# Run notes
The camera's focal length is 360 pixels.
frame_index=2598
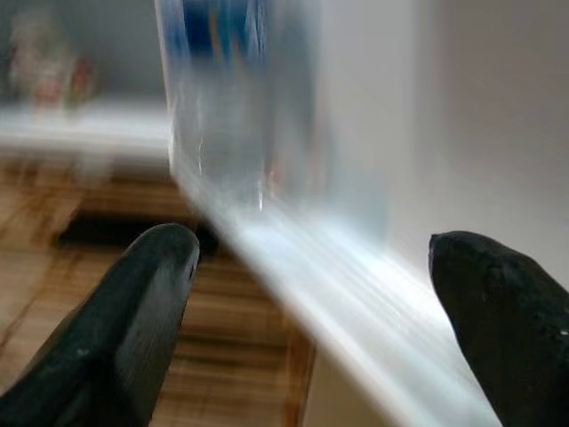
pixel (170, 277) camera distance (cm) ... 7.9
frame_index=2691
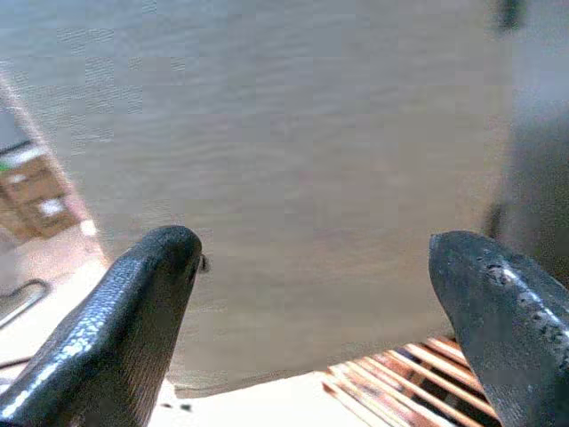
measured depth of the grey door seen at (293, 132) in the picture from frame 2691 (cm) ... 20.3
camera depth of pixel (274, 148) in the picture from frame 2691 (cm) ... 20.5
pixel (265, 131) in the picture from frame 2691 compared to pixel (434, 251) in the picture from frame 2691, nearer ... pixel (434, 251) in the picture from frame 2691
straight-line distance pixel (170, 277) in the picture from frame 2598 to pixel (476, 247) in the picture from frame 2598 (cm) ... 6.8
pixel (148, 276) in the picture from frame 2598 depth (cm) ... 7.0
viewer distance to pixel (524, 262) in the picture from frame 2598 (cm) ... 7.2
